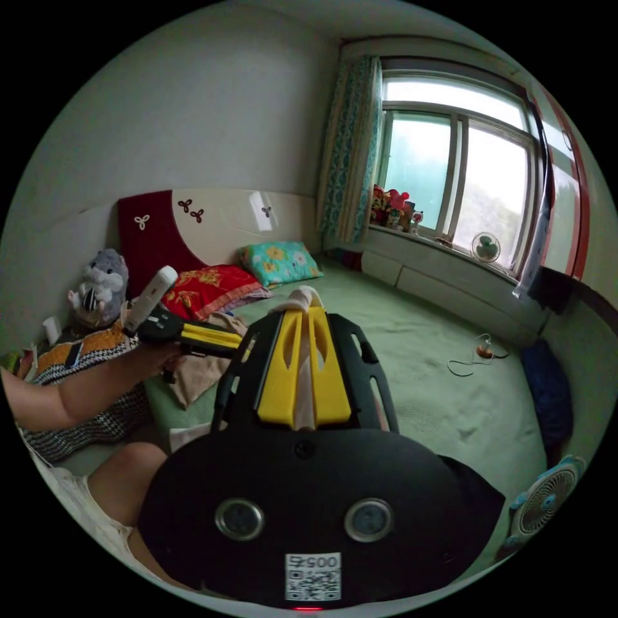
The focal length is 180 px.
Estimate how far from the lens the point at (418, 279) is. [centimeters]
It's 130.3 cm away.
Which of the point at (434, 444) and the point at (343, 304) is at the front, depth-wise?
Looks like the point at (434, 444).
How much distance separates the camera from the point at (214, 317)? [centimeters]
Maybe 65.5 cm.
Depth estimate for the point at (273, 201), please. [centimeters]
That's 123.1 cm.
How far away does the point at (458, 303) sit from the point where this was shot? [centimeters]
That's 113.1 cm.
